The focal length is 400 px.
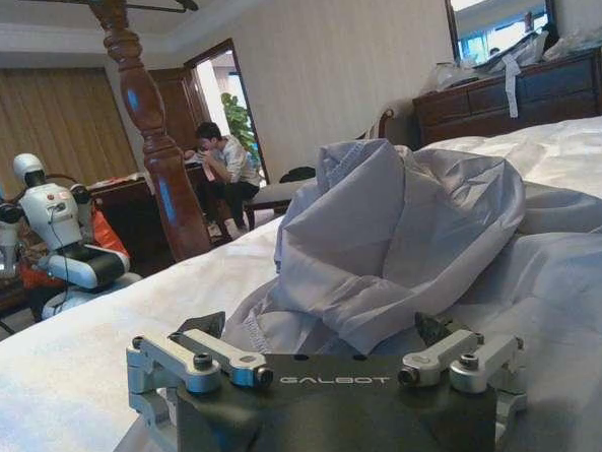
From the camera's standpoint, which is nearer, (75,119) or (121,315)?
(121,315)

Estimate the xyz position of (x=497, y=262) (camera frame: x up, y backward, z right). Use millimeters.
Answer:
(-26, -280, 140)

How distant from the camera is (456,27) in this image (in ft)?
10.147

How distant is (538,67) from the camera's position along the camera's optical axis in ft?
8.215

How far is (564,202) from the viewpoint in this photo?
15.21 inches

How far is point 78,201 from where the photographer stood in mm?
2590

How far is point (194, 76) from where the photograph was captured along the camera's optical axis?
16.644 feet

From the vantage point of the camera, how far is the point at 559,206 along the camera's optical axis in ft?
1.259

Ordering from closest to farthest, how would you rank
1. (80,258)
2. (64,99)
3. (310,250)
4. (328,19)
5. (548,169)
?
(310,250)
(548,169)
(80,258)
(328,19)
(64,99)

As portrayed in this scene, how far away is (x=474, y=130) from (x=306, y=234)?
9.560 feet

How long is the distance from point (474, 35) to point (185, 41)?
3510 mm

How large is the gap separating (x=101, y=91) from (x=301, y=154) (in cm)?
281.2

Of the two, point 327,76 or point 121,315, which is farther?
point 327,76

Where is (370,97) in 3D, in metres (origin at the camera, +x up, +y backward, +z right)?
(1.218, -3.755, 0.650)

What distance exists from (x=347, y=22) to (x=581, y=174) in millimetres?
3537

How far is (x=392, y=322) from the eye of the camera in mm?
223

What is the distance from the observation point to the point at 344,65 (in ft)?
12.496

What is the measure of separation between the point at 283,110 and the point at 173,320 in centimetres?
417.8

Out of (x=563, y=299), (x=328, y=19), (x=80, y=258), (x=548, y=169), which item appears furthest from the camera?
(x=328, y=19)

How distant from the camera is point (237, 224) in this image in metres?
4.022

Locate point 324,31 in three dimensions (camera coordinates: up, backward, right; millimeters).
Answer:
(1871, -3825, 224)

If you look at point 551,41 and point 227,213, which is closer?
point 551,41

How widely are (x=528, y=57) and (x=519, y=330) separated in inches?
117.20
